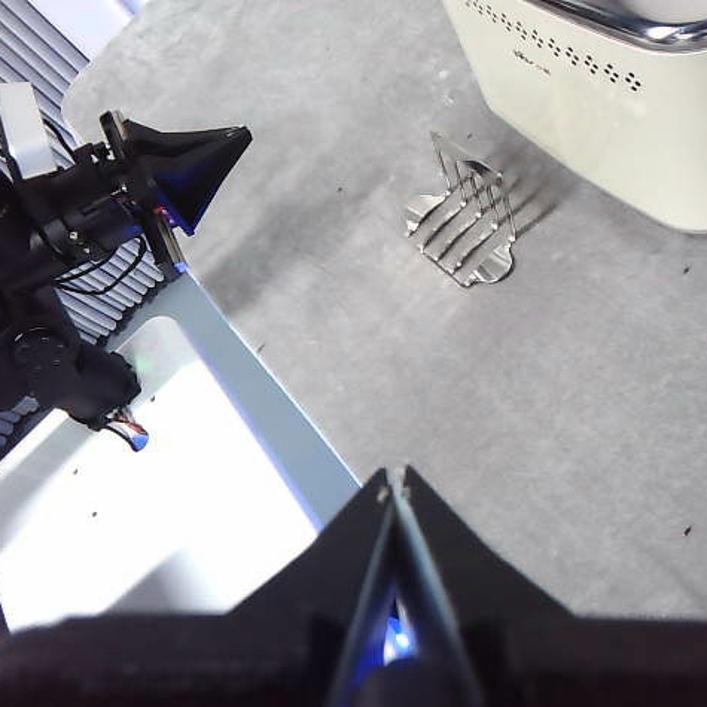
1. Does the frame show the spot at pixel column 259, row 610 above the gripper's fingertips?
no
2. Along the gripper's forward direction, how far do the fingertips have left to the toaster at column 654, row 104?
approximately 251 mm
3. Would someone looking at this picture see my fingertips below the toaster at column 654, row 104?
yes
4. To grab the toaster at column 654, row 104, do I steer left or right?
right
